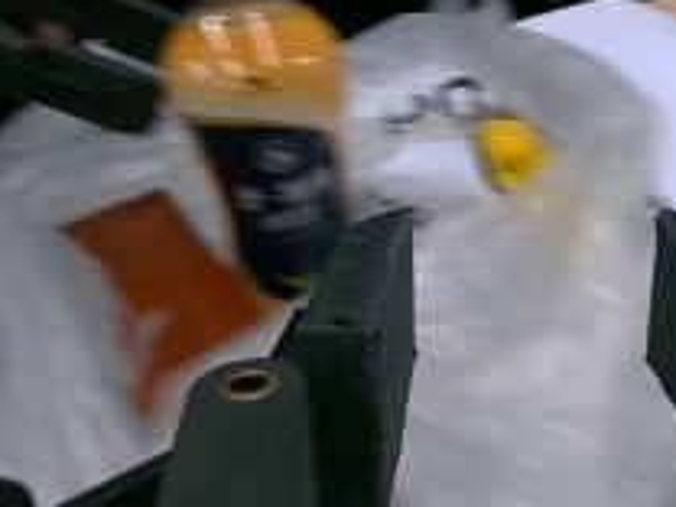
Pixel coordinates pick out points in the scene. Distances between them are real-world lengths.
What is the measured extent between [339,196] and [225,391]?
0.656 feet

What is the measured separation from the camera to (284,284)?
0.906 feet

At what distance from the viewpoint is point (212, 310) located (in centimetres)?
29.2

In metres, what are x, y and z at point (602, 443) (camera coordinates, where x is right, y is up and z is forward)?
(0.092, -0.066, 0.235)

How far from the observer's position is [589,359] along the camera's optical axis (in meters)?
0.264

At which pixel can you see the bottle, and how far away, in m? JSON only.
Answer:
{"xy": [261, 138], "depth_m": 0.237}

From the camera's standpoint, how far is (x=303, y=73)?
22.8 centimetres

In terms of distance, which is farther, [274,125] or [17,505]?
[274,125]

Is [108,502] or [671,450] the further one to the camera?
[671,450]

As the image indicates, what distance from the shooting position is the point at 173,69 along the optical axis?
234mm

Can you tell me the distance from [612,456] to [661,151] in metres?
0.211

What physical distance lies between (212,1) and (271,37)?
0.066 ft

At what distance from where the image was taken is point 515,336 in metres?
0.283

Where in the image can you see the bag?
[554, 206]

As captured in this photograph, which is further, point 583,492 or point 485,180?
point 485,180

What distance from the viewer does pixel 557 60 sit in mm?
446

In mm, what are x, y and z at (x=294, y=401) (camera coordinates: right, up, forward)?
(-4, -14, 67)

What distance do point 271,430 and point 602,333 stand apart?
238mm

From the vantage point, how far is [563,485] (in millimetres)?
227
